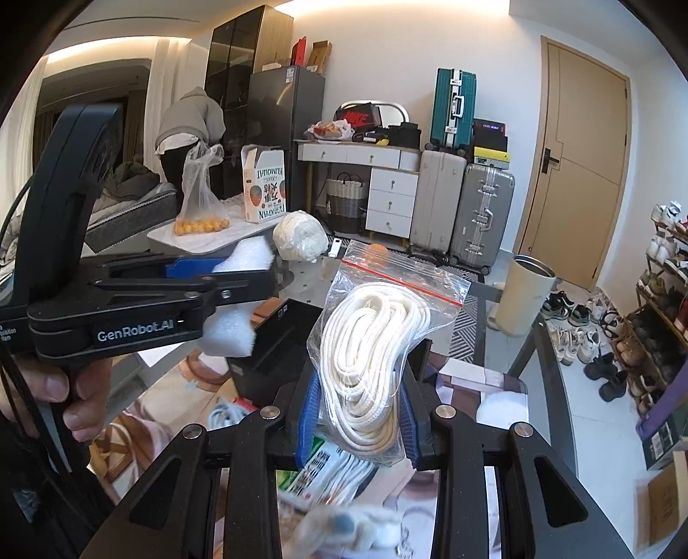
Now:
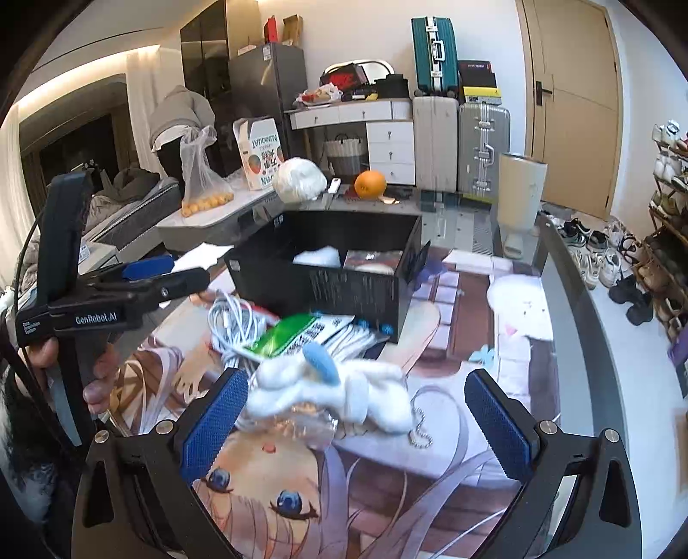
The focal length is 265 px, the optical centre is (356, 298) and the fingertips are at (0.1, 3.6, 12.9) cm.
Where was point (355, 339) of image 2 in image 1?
[357, 471]
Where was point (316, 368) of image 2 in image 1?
[337, 525]
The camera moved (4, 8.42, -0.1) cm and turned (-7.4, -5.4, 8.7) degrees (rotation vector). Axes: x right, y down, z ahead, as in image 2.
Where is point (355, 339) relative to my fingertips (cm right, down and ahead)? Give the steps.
Same point in image 1: (357, 471)
Lens distortion: too large to triangulate
Estimated depth: about 20.2 cm
Right of the camera = (x - centre x) * depth / focal length = (355 - 356) * 20.2 / 265 = -0.1 cm
Down from the camera = (y - centre y) * depth / focal length = (339 - 298) * 20.2 / 265 = 3.1 cm
From the fingertips = (right, down, depth) - fingertips = (-0.1, 3.1, 20.2) - (0.1, 3.6, 12.9) = (-0.2, -0.5, 7.3) cm
Between the fingers? no
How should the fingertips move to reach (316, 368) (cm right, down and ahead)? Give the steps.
Same point in image 1: (337, 525)
Lens distortion: too large to triangulate
Estimated depth: about 13.4 cm
Right of the camera: about -2.1 cm
Down from the camera: about 3.7 cm
From the fingertips = (right, down, depth) - fingertips = (-2.1, 3.7, 13.4) - (0.1, 3.6, 12.9) = (-2.2, 0.1, 0.5) cm
Between the fingers? maybe
